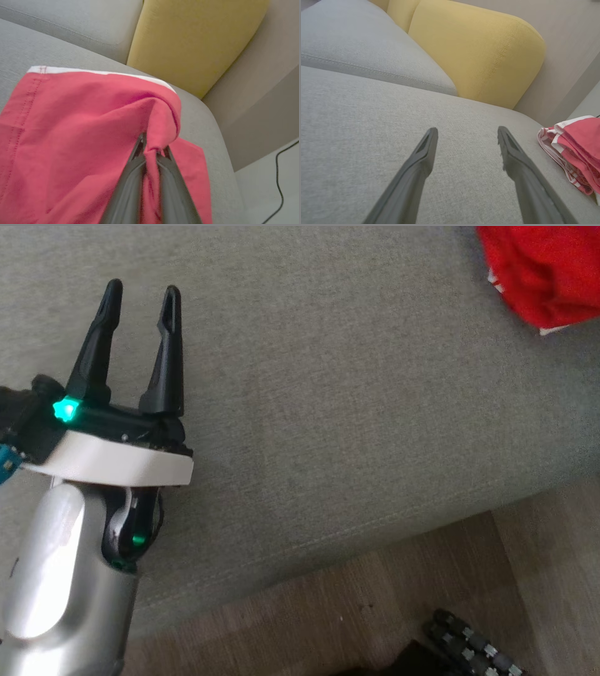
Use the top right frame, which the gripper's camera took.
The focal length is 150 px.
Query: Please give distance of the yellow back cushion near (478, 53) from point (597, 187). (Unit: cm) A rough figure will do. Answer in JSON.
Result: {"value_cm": 55}
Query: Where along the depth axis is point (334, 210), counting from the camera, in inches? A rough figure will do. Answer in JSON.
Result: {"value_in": 4}
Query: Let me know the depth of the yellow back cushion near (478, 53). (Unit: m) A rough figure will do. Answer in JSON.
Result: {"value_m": 0.62}
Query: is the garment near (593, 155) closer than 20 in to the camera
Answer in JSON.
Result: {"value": true}
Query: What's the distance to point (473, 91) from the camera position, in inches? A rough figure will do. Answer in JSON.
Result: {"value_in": 25}
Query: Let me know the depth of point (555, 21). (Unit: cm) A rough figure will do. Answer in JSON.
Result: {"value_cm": 68}
